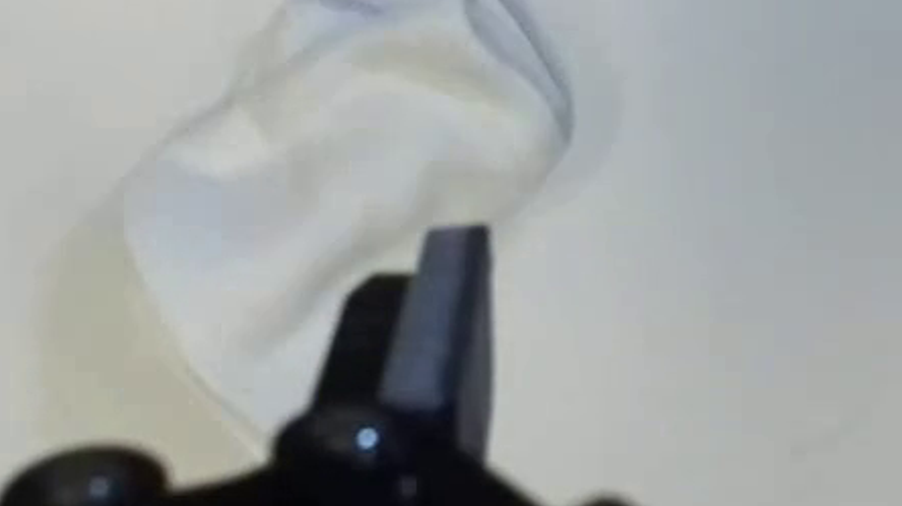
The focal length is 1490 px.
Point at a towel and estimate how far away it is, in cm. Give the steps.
Position in the image: (380, 135)
Opposite edges: (166, 324), (512, 1)
Span in the image = √((512 - 166)² + (324 - 1)²) = 473 px
True span ≈ 16.1 cm
Distance from the camera = focal length × true span / span in the image = 1490 × 16.1 / 473 = 50.7 cm
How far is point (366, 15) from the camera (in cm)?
49.8
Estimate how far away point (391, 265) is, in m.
0.523
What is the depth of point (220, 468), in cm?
55.7
